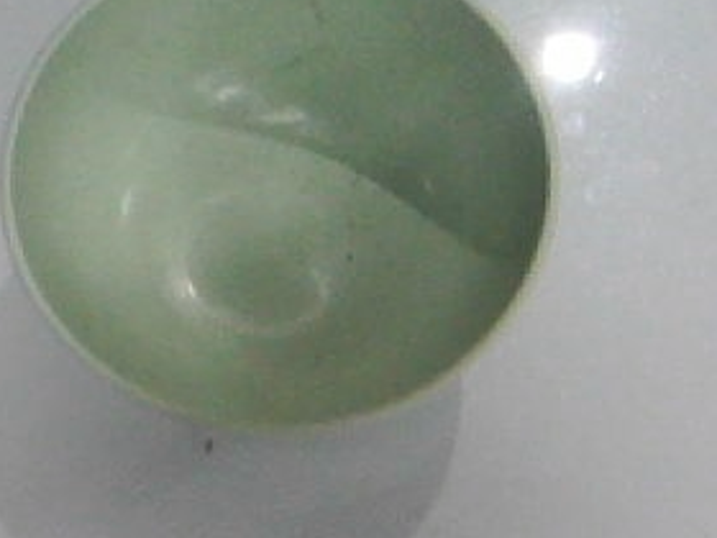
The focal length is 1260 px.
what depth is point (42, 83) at 310mm
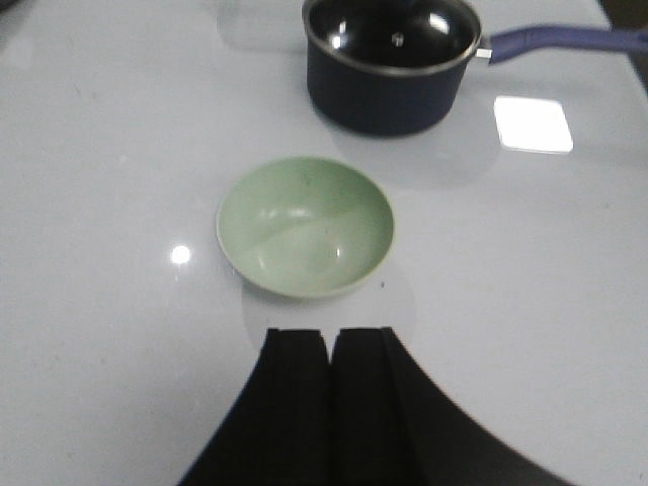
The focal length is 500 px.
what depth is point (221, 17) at 611mm
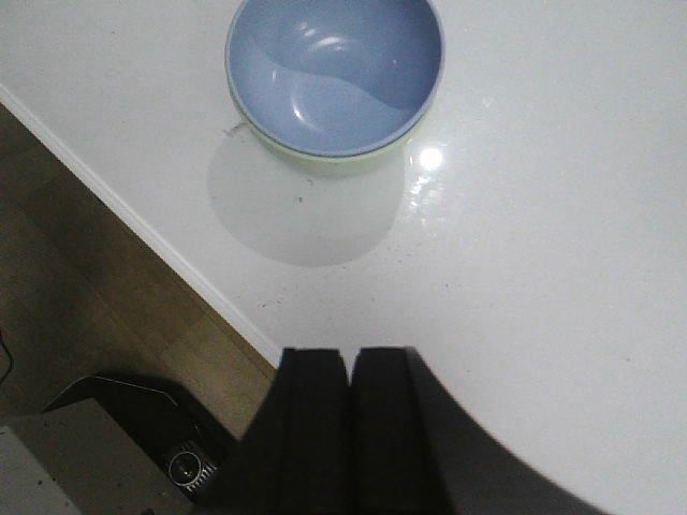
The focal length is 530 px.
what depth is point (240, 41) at 339mm
